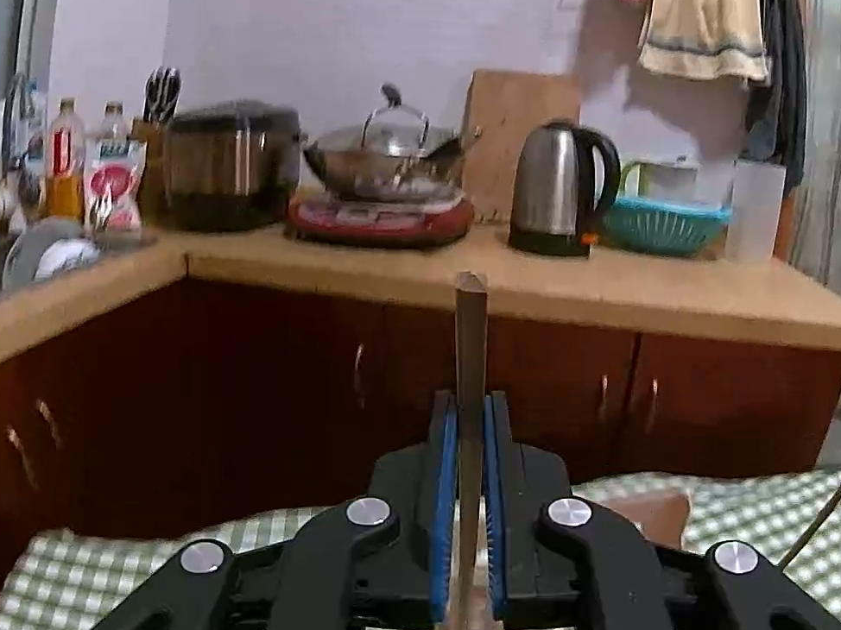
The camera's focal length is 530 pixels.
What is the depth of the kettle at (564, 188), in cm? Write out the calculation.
Real size ≈ 18.2 cm
Edges: (514, 180), (615, 197)
Apparent size = √((615 - 514)² + (197 - 180)²) = 102 px
Depth = focal length · real size / apparent size = 530 · 18.2 / 102 = 94.6 cm
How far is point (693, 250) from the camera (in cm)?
99.4
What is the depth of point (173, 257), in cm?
76.2
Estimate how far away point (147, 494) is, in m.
0.699
